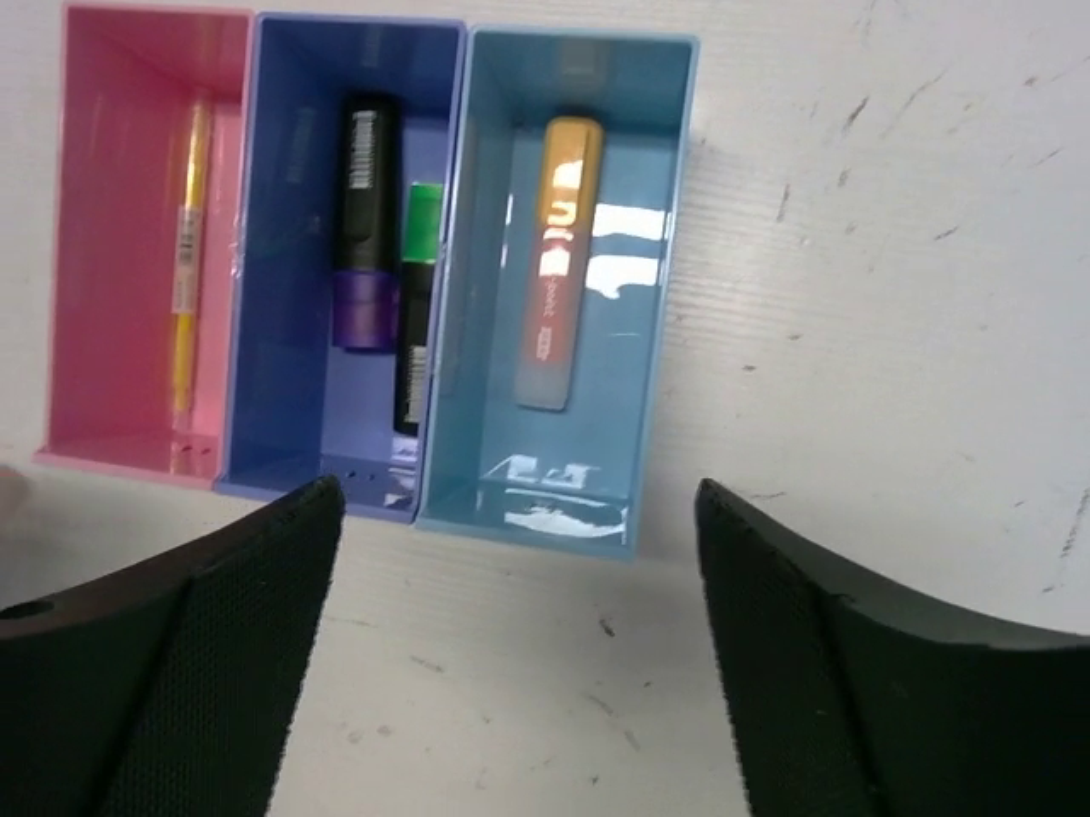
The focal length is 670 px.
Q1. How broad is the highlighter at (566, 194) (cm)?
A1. 2.2

